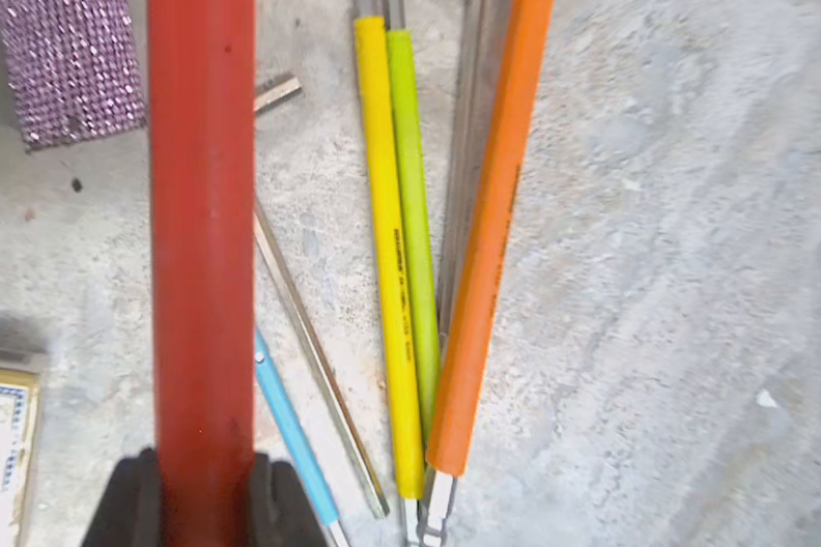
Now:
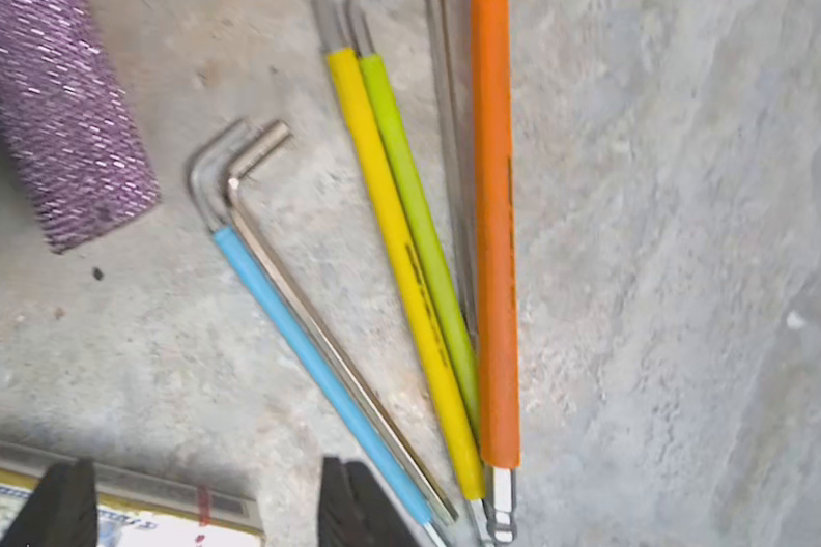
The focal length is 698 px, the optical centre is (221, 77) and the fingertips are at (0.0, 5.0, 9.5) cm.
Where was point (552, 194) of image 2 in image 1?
[552, 215]
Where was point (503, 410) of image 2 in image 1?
[457, 418]
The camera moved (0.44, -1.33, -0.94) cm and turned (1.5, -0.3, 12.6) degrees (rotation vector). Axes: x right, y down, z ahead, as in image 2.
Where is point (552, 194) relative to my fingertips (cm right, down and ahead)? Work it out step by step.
Same point in image 1: (552, 215)
Lens distortion: small
With the camera's turn undone = (552, 215) rotated by (-1.5, 0.3, -12.6) degrees = (582, 158)
Parallax in y = 158 - 194 = -36 px
Pixels from centre = 158 - 77 = 81 px
Depth = (focal length * move down - pixels from centre * move ahead) / parallax = (698 * (-1.33) - 81 * (-0.94)) / (-36) = (-928.34 - (-76.14)) / (-36) = -852.2 / (-36) = 23.7 cm
Right of the camera: about 11.3 cm
Down from the camera: about 3.7 cm
From the fingertips = (right, down, depth) - fingertips = (11.3, 3.7, 23.7) - (0.0, 5.0, 9.5) = (11.3, -1.3, 14.2) cm
Between the fingers? no
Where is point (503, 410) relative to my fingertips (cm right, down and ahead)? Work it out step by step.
Same point in image 1: (457, 418)
Lens distortion: small, but non-square pixels can throw off triangulation
Depth by eye: about 21.2 cm
Right of the camera: about 8.6 cm
Down from the camera: about 9.5 cm
From the fingertips = (right, down, depth) - fingertips = (8.6, 9.5, 21.2) - (0.0, 5.0, 9.5) = (8.6, 4.5, 11.7) cm
Between the fingers? no
